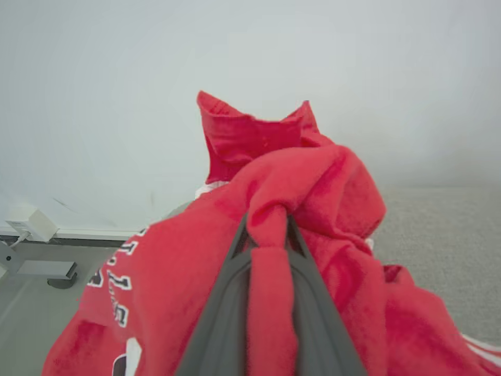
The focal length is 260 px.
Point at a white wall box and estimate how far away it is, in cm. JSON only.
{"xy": [32, 222], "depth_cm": 69.9}
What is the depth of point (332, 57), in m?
0.337
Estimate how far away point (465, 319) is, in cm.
15.6
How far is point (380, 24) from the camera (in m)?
0.303
